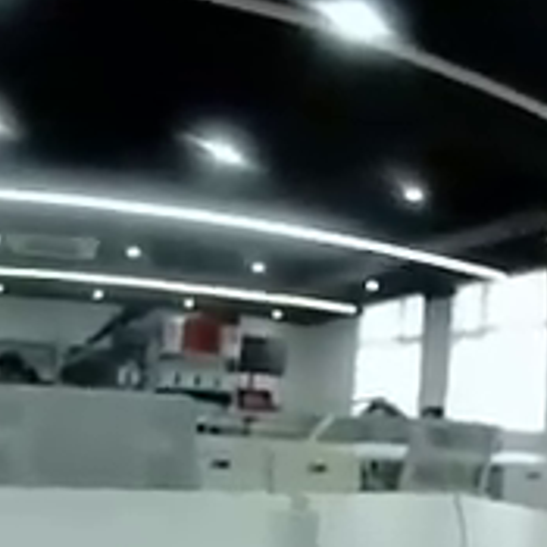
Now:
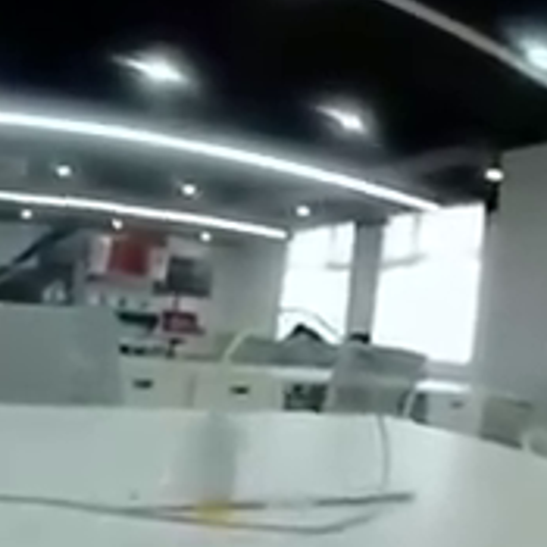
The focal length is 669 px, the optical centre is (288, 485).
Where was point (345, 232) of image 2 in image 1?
[414, 305]
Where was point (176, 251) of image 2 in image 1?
[248, 330]
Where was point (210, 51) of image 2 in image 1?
[268, 128]
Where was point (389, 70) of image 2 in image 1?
[444, 140]
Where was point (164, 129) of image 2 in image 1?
[226, 208]
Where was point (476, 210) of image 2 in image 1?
[542, 277]
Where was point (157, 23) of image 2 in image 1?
[214, 101]
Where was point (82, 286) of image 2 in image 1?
[156, 365]
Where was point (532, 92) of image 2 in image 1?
out of view
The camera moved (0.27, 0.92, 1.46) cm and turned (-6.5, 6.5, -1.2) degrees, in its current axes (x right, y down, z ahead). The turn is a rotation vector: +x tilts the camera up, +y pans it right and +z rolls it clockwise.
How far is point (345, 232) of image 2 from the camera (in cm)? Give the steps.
Same point in image 1: (414, 305)
Lens distortion: too large to triangulate
Estimated depth: about 602.3 cm
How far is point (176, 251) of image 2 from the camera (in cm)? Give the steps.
Same point in image 1: (248, 330)
Lens distortion: too large to triangulate
Estimated depth: about 558.2 cm
